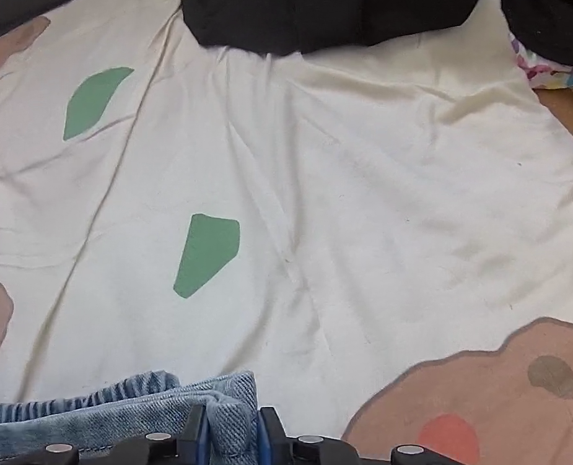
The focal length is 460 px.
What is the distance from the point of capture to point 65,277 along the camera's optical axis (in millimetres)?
297

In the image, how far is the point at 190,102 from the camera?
13.84 inches

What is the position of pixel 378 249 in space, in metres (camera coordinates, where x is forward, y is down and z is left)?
(0.279, 0.009, -0.056)

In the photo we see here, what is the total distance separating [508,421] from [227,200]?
0.220 meters

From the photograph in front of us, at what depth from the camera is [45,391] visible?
25.8cm

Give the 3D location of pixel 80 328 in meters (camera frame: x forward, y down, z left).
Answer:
(0.277, 0.060, 0.134)

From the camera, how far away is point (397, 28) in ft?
1.091

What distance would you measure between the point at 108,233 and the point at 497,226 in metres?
0.261

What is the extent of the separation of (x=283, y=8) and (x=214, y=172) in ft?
0.504

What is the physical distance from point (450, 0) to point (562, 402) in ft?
0.937

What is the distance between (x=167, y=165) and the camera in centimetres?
32.8

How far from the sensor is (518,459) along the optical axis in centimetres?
20.4

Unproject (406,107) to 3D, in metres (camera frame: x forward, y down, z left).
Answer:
(0.326, -0.094, -0.088)

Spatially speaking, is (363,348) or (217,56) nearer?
(363,348)

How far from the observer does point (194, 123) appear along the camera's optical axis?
341mm

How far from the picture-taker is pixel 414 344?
248 mm

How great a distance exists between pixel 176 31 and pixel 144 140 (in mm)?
135

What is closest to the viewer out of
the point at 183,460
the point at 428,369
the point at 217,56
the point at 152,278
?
the point at 183,460

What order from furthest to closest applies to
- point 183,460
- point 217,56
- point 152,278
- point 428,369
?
point 217,56, point 152,278, point 428,369, point 183,460

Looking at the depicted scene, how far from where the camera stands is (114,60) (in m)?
0.399

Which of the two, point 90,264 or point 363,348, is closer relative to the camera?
point 363,348

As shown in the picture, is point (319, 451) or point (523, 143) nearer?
point (319, 451)

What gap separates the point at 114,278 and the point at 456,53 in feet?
0.997
